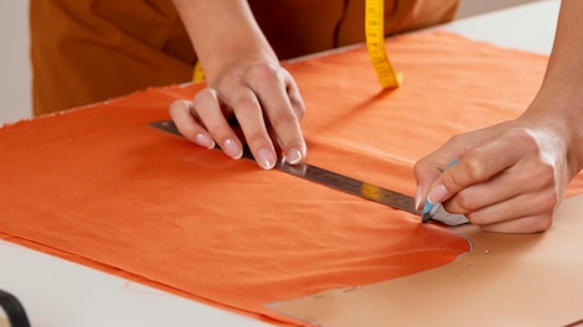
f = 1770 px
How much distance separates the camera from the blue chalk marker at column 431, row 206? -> 1.34 m.
